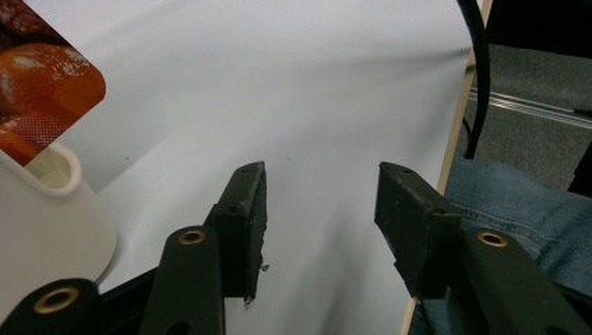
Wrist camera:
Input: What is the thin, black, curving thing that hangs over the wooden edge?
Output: It looks like a black cable.
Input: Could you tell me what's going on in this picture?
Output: An open black gripper hovers over a white tabletop, with a white container and a card or package printed with an orange-brown food picture at the left, and a cable, a denim-clad leg and grey carpet at the right.
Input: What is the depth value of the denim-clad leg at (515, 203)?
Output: 26.8 centimeters
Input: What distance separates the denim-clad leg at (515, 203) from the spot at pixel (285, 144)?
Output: 22.4 centimeters
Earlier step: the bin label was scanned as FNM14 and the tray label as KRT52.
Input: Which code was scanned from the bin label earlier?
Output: The bin label was scanned as FNM14.
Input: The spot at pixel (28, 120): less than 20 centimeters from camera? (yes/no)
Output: yes
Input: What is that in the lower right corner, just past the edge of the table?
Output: It looks like part of someone's leg in blue denim.
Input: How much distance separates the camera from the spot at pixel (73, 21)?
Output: 32.6 centimeters
